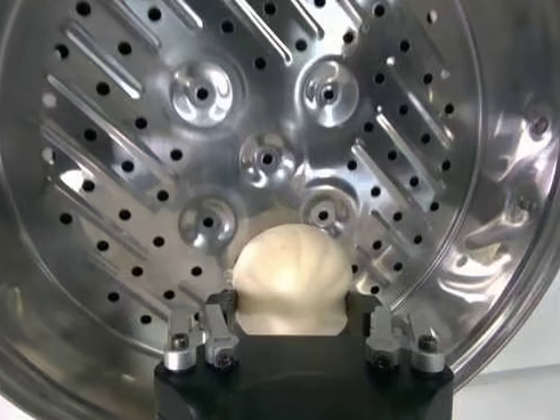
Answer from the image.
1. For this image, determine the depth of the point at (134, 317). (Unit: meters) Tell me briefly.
Depth: 0.232 m.
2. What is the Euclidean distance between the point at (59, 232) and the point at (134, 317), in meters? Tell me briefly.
roughly 0.068 m
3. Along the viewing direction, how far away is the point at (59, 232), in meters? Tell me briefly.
Somewhere near 0.208 m.
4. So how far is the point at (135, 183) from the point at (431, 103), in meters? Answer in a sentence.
I'd say 0.186 m.
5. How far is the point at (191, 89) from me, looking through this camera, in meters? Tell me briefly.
0.205 m, roughly.
